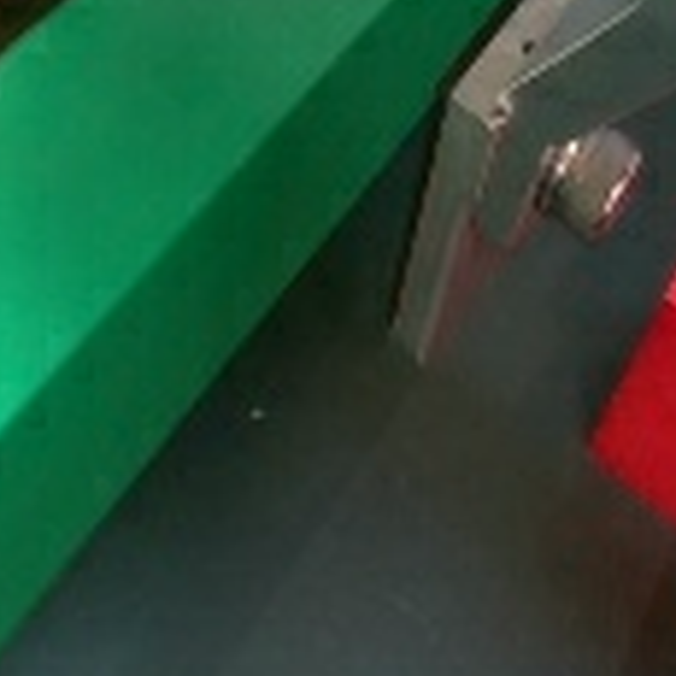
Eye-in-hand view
Distance of the spot at pixel [496, 290] from the lens? (Unit: centimeters) Answer: About 17.4 centimeters
which of the spot at pixel [643, 261] and the spot at pixel [120, 167] does the camera see from farther away Answer: The spot at pixel [643, 261]
Checking: how far is the spot at pixel [255, 314] from my camera right now? (Unit: centimeters) Answer: About 15.7 centimeters
What distance separates the spot at pixel [408, 114] from the camera? (Unit: centimeters) Answer: About 18.3 centimeters
How much distance lies between the spot at pixel [255, 314] and the spot at pixel [408, 114], point to point? (Unit: centimeters) Answer: About 4.8 centimeters
Which one is less deep in the scene, the spot at pixel [226, 79] or the spot at pixel [20, 514]? Answer: The spot at pixel [20, 514]
